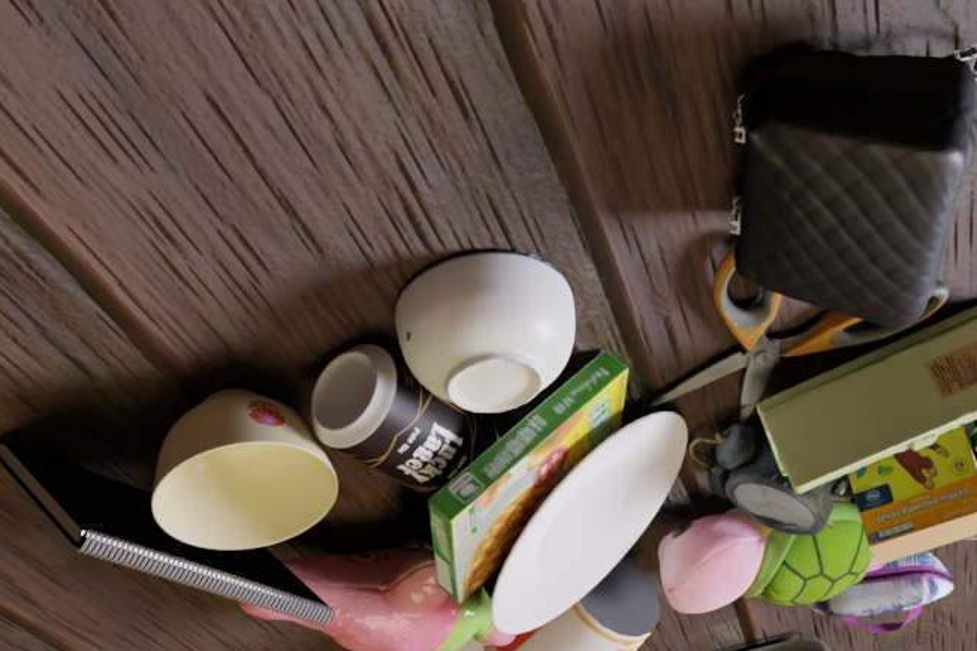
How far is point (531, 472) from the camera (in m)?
0.944
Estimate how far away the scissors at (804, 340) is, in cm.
94.0
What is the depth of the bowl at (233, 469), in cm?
90.4
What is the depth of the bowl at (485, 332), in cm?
85.6
